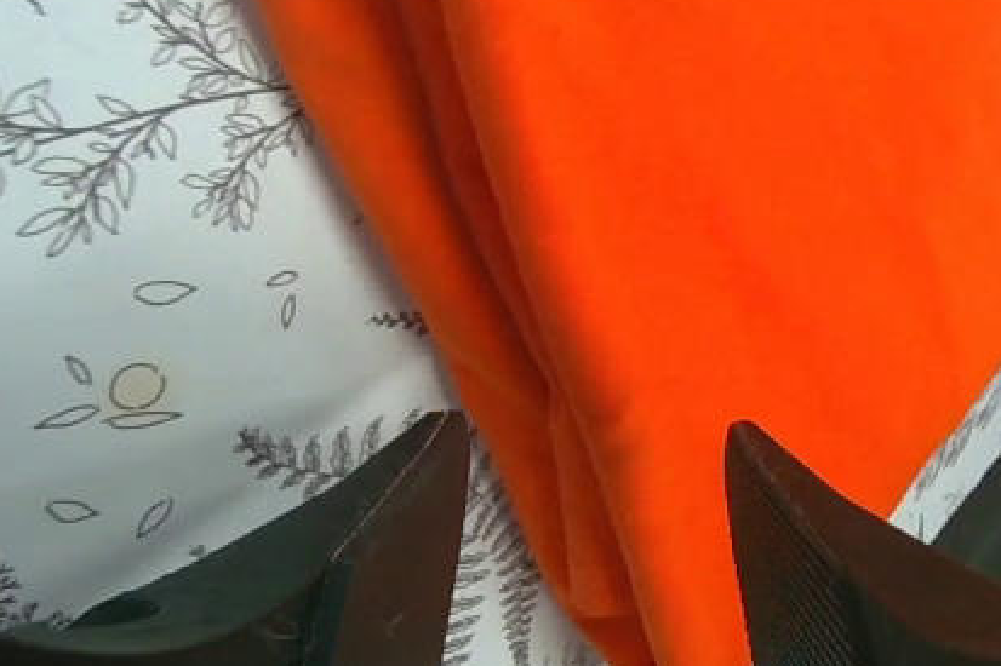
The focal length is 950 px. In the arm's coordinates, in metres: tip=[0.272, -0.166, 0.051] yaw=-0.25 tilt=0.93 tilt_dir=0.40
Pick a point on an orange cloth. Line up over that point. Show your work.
Orange cloth: pixel (682, 35)
Going straight down, the gripper lands at: (480, 386)
Error right in the image ~ 0.039 m
Error up in the image ~ 0.057 m
Image right, in the arm's axes = (cos(yaw), sin(yaw)) = (cos(-0.25), sin(-0.25)) = (0.969, -0.247)
Image up, in the arm's axes = (-sin(yaw), cos(yaw)) = (0.247, 0.969)
Move = error right * image right + error up * image up = 0.039 * (0.969, -0.247) + 0.057 * (0.247, 0.969) = (0.052, 0.046) m
New position = tip + move = (0.272, -0.166) + (0.052, 0.046) = (0.324, -0.120) m
Length of the move = sqrt(0.052**2 + 0.046**2) = 0.069 m
Lined up before moving (within 0.02 m)? 0.069 >= 0.02, so no
